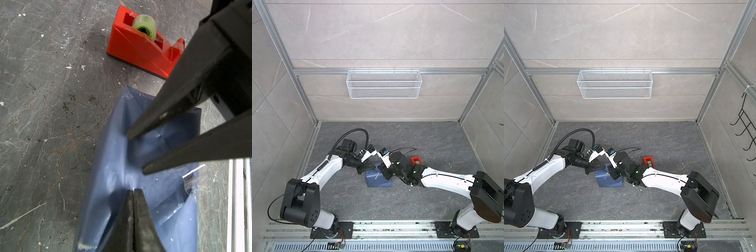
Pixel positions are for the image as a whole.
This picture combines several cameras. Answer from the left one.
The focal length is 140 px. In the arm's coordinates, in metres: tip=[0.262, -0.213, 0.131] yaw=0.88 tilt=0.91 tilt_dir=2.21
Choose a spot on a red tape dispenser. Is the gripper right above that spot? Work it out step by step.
Red tape dispenser: pixel (142, 47)
Where the gripper would land: (108, 192)
Error right in the image ≈ 0.041 m
Error up in the image ≈ 0.233 m
Image right, in the arm's axes = (cos(yaw), sin(yaw)) = (cos(0.88), sin(0.88)) = (0.637, 0.771)
Image up, in the arm's axes = (-sin(yaw), cos(yaw)) = (-0.771, 0.637)
Move = error right × image right + error up × image up = 0.041 × (0.637, 0.771) + 0.233 × (-0.771, 0.637) = (-0.154, 0.180) m
Goal = tip + move = (0.262, -0.213) + (-0.154, 0.180) = (0.108, -0.033) m
Length of the move = √((-0.154)² + 0.180²) = 0.237 m
Lined up (within 0.02 m)? 0.237 ≥ 0.02, so no
